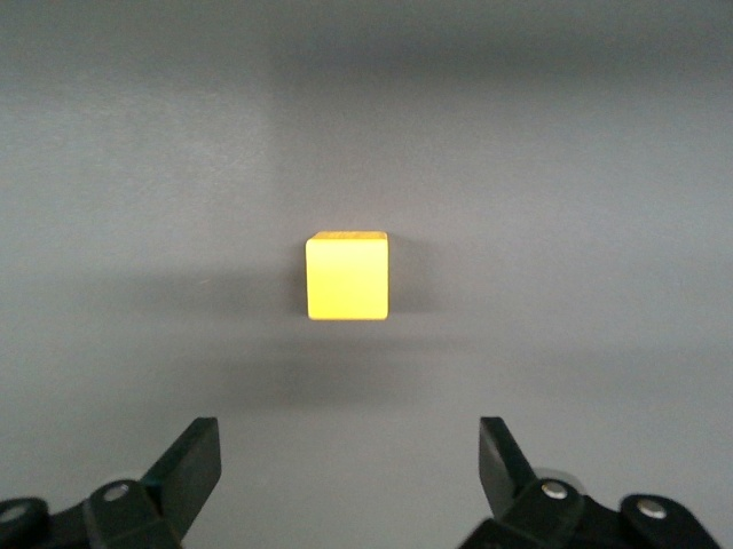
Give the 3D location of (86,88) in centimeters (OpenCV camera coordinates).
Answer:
(-19.2, -12.7, 29.7)

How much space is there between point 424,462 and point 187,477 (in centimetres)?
25.6

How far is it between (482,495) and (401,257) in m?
0.20

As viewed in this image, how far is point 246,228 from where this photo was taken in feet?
1.03

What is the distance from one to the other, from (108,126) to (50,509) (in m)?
0.31

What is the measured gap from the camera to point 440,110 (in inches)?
11.69

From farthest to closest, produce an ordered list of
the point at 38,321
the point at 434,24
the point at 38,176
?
the point at 38,321 > the point at 38,176 > the point at 434,24

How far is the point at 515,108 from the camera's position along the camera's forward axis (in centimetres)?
29.6

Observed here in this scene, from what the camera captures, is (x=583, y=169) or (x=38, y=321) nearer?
(x=583, y=169)

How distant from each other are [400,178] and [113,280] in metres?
0.22

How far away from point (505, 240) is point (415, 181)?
0.08 m

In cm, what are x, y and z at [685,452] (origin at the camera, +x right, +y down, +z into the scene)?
(24.6, 13.7, 34.2)

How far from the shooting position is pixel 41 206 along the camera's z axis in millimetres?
313

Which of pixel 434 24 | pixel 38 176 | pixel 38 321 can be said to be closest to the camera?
pixel 434 24

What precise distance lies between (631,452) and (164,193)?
401 mm

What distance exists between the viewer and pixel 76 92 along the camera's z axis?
0.30 metres

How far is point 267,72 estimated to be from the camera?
11.57 inches

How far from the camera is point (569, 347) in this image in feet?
1.07

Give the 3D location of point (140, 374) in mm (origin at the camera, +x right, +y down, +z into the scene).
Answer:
(-175, 75, 337)

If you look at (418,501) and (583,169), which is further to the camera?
(418,501)

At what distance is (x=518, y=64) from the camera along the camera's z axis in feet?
0.95

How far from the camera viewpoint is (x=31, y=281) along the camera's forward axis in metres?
0.32
